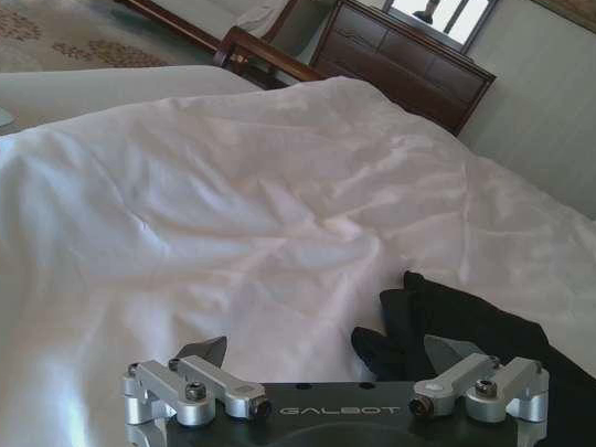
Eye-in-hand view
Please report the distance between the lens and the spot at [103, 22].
Roughly 3.026 m.
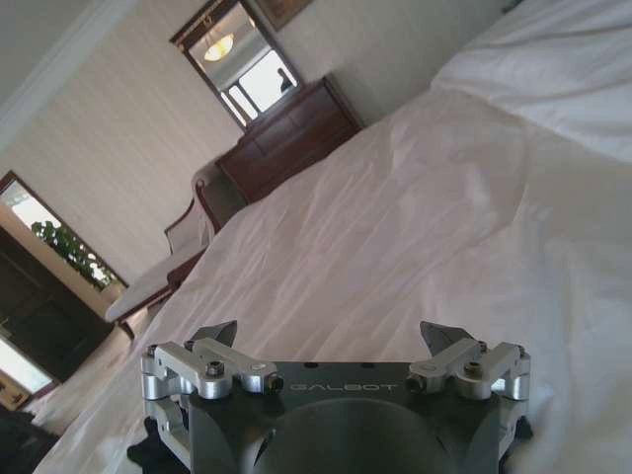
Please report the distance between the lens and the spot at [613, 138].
Roughly 0.433 m.
